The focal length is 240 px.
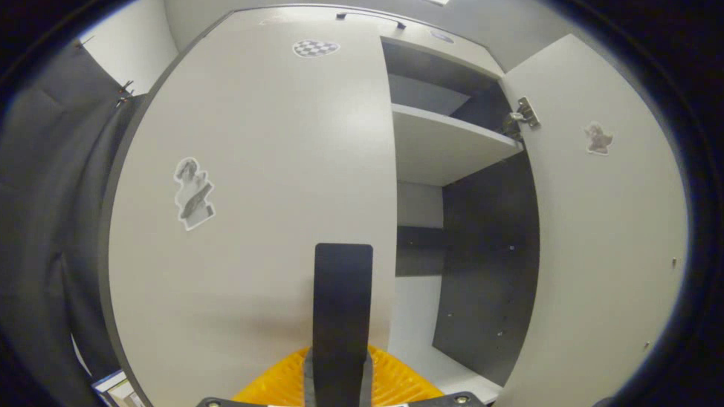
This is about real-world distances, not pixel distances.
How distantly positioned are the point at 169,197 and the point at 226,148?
68mm

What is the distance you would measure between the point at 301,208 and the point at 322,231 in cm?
2.5

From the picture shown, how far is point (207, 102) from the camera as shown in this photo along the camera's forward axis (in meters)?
0.180

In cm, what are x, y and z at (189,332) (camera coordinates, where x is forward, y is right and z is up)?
(12.6, -13.7, -11.5)

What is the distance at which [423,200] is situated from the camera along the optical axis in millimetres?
526

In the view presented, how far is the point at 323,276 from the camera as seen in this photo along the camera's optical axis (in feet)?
0.385

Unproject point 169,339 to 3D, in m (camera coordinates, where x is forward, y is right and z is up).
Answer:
(0.117, -0.161, -0.126)

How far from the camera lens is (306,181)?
0.181 meters

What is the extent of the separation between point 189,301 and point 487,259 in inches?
16.70

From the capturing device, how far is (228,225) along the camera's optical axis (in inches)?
6.22

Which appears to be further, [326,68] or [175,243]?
[326,68]

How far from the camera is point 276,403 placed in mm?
56

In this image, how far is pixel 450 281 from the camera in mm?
454

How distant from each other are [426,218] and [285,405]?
49.5cm

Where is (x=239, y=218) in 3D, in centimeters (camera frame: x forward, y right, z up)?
(16.1, -9.2, -1.1)

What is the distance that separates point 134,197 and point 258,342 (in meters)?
0.183

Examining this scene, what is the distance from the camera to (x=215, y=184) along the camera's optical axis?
0.163 metres

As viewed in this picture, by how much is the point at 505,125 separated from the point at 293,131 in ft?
1.127

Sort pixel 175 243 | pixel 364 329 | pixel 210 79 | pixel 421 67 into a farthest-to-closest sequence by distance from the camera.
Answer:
pixel 421 67, pixel 210 79, pixel 175 243, pixel 364 329

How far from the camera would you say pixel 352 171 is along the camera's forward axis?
192 millimetres

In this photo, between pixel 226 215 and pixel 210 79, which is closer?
pixel 226 215

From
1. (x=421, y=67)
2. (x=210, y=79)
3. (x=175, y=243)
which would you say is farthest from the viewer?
(x=421, y=67)
